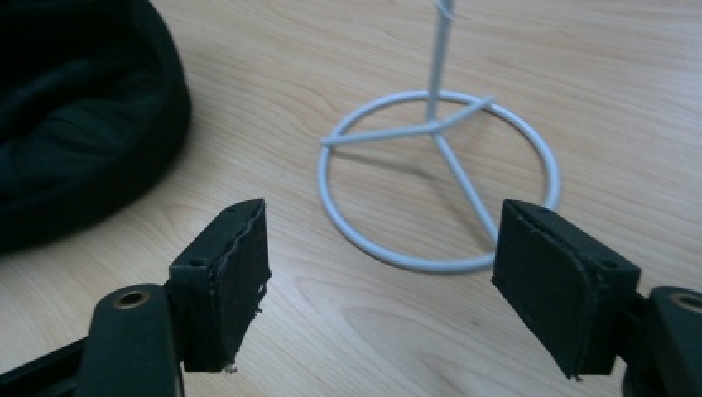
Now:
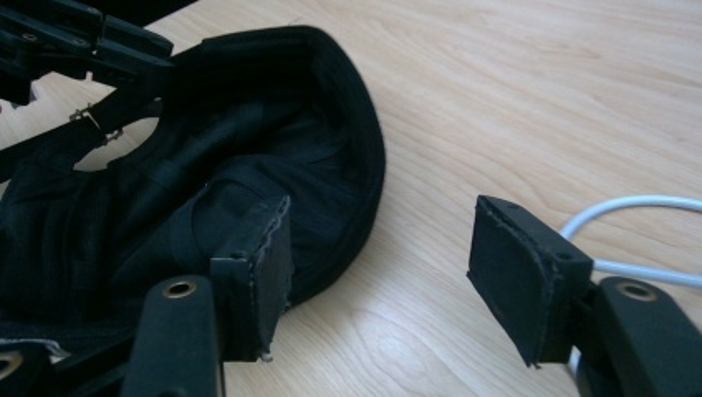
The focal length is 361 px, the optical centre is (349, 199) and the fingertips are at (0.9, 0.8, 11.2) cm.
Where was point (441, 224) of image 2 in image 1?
[250, 136]
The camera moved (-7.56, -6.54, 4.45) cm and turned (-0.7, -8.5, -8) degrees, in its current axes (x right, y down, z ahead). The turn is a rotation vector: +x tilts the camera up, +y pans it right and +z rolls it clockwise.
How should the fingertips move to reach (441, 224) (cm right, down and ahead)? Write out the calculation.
In image 1: (250, 136)
Lens distortion: small
Corrected for the turn = (250, 136) rotated by (0.7, 8.5, 8) degrees = (315, 124)
Disparity in x = 315 − 441 = -126 px
Pixels from centre = 315 − 349 = -34 px
Depth = (focal length × move right − pixels from centre × move ahead) ÷ disparity = (361 × (-7.56) − (-34) × 4.45) ÷ (-126) = (-2729.16 − (-151.3)) ÷ (-126) = -2577.86 ÷ (-126) = 20.5 cm
Right of the camera = (x − centre x) × depth ÷ focal length = (441 − 349) × 20.5 ÷ 361 = 5.2 cm
Down from the camera = (y − centre y) × depth ÷ focal length = (224 − 199) × 20.5 ÷ 361 = 1.4 cm
From the fingertips = (right, down, depth) − fingertips = (5.2, 1.4, 20.5) − (0.9, 0.8, 11.2) = (4.3, 0.6, 9.3) cm
Is that point where the fingertips would close? no
